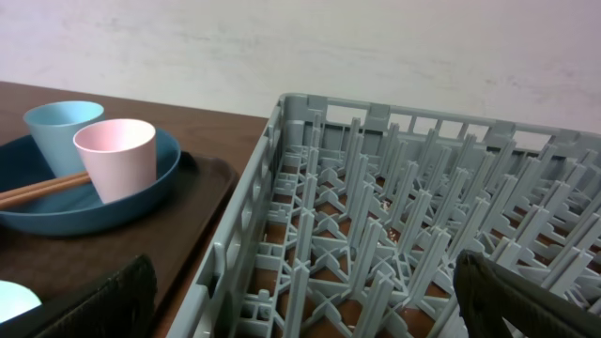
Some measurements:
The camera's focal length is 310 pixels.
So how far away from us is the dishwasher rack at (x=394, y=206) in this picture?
35 cm
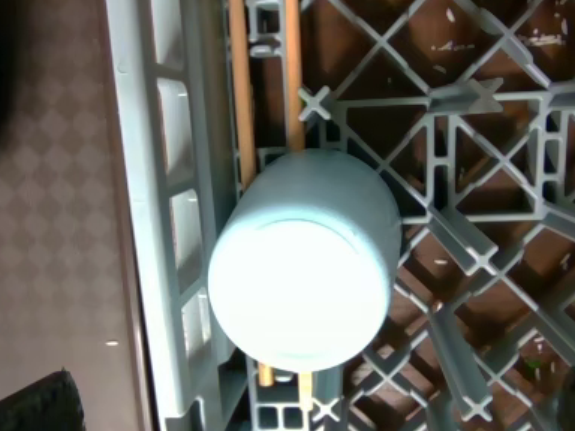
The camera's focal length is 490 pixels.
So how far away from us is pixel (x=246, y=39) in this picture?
22 cm
